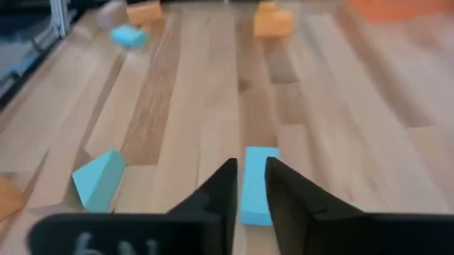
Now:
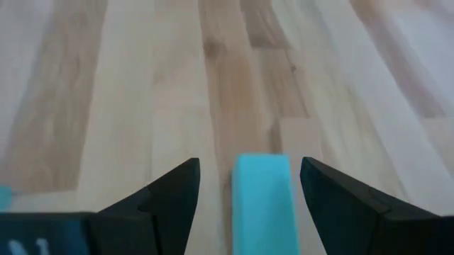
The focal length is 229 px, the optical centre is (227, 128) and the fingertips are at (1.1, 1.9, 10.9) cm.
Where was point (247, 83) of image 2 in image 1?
[265, 106]
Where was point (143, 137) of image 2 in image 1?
[196, 136]
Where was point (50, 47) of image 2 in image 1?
[147, 88]
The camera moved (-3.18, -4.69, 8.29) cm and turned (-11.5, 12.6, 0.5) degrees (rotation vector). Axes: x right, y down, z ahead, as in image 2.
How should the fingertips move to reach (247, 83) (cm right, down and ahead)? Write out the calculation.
In image 1: (265, 106)
Lens distortion: small
Corrected for the turn = (265, 106) rotated by (11.5, -12.6, -0.5) degrees = (214, 58)
Parallax in x = 214 − 247 = -33 px
Pixels from centre = 214 − 227 = -13 px
Depth = (focal length × move right − pixels from centre × move ahead) / parallax = (229 × (-3.18) − (-13) × 8.29) / (-33) = (-728.22 − (-107.77)) / (-33) = -620.45 / (-33) = 18.8 cm
Right of the camera = (x − centre x) × depth / focal length = (247 − 227) × 18.8 / 229 = 1.6 cm
Down from the camera = (y − centre y) × depth / focal length = (83 − 128) × 18.8 / 229 = -3.7 cm
From the fingertips = (right, down, depth) − fingertips = (1.6, -3.7, 18.8) − (1.1, 1.9, 10.9) = (0.5, -5.6, 7.9) cm
If I closed now, would that point be between the fingertips? no
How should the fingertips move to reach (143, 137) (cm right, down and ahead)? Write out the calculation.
In image 1: (196, 136)
Lens distortion: small
Corrected for the turn = (196, 136) rotated by (11.5, -12.6, -0.5) degrees = (141, 89)
Parallax in y = 89 − 137 = -48 px
Pixels from centre = 89 − 128 = -39 px
Depth = (focal length × move down − pixels from centre × move ahead) / parallax = (229 × (-4.69) − (-39) × 8.29) / (-48) = (-1074.01 − (-323.31)) / (-48) = -750.7 / (-48) = 15.6 cm
Right of the camera = (x − centre x) × depth / focal length = (143 − 227) × 15.6 / 229 = -5.7 cm
Down from the camera = (y − centre y) × depth / focal length = (137 − 128) × 15.6 / 229 = 0.6 cm
From the fingertips = (right, down, depth) − fingertips = (-5.7, 0.6, 15.6) − (1.1, 1.9, 10.9) = (-6.8, -1.3, 4.7) cm
If I closed now, would that point be between the fingertips? no
